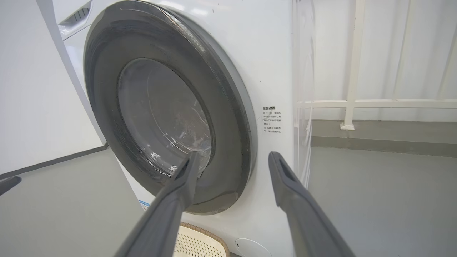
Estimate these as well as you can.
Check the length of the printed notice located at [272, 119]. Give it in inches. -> roughly 1.7 in
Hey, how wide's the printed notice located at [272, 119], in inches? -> roughly 1.1 in
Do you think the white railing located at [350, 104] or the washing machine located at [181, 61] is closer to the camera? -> the washing machine
